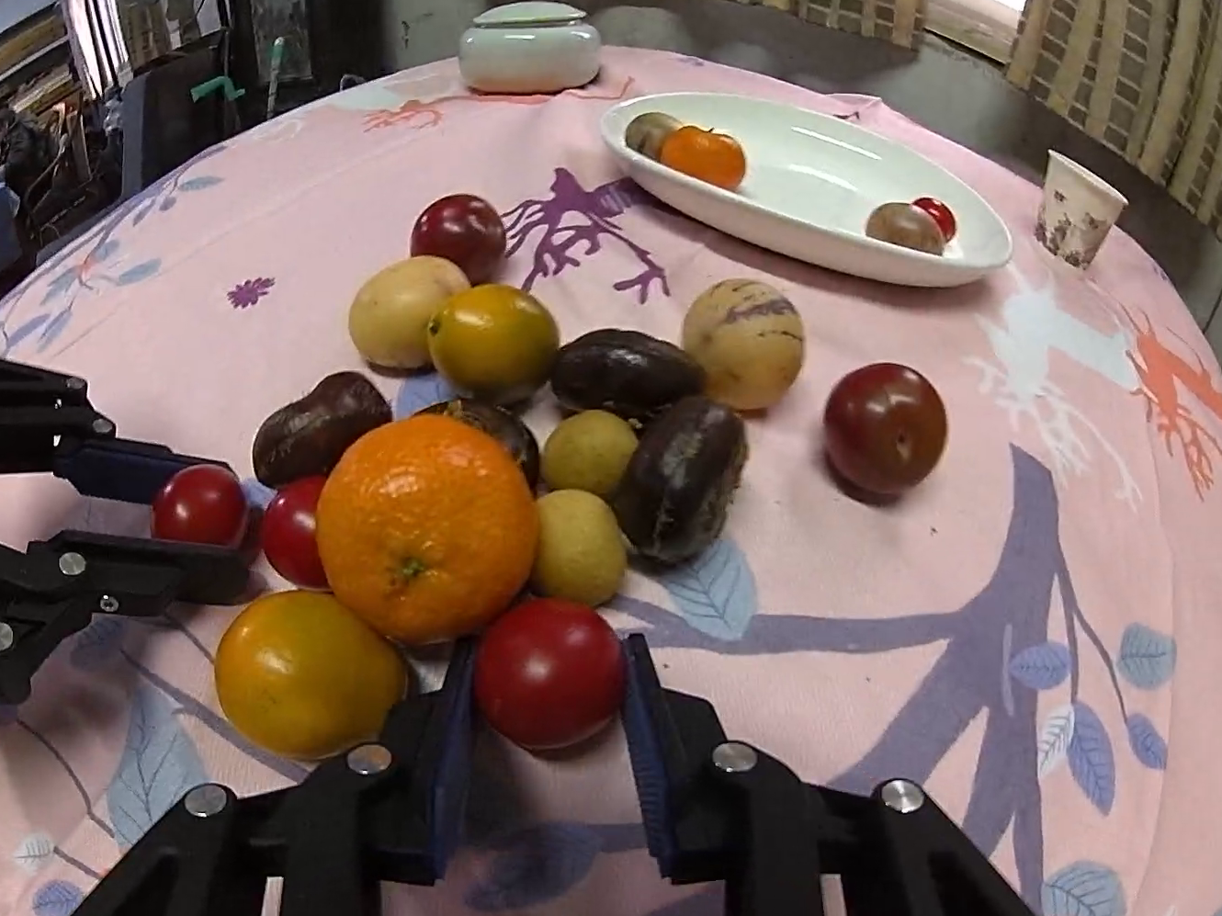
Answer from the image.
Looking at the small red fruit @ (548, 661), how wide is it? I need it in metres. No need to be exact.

0.03 metres

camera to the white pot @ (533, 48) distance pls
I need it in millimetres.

379 millimetres

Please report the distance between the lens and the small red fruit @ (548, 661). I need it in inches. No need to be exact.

4 inches

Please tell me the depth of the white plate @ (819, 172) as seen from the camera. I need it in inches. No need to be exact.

12 inches

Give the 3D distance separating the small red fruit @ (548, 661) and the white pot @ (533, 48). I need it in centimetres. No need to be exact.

52 centimetres

